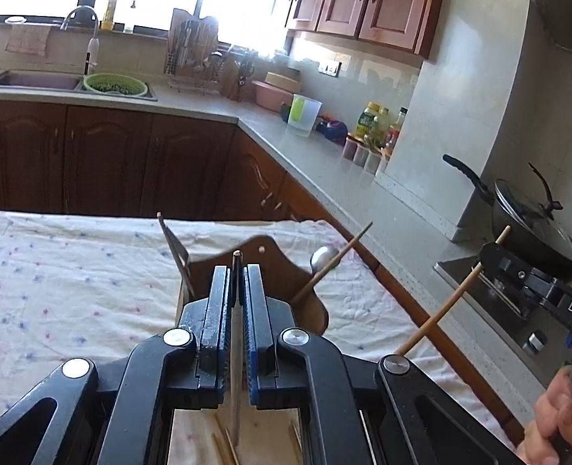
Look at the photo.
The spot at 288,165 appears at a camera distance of 1002 mm.
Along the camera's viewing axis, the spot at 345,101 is 1554 mm out.
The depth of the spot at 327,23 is 1205 mm.
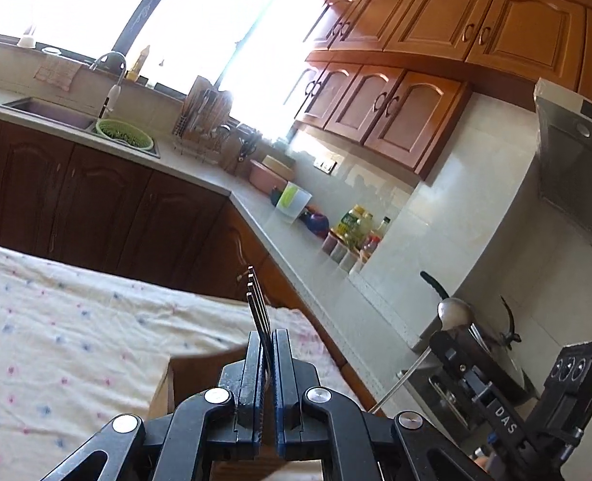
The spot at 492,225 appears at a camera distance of 749 mm.
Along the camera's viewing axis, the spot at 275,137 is 1927 mm out.
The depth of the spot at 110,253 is 1145 mm.
